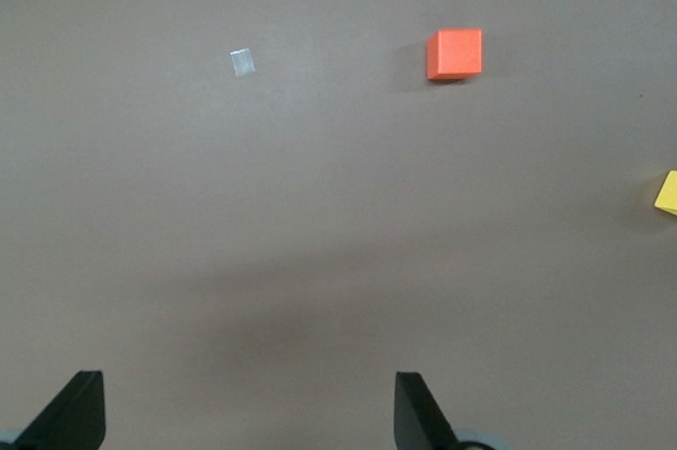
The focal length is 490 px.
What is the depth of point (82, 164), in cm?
60.6
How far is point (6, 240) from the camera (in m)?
0.617
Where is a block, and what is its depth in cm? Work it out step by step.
Position in the image: (452, 50)
Edges: (428, 54), (481, 54)
Apparent size = 481 − 428 = 53 px
Actual size ≈ 5.7 cm
Distance = focal length × actual size ÷ apparent size = 490 × 5.7 ÷ 53 = 52.7 cm
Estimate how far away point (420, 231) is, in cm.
61.7
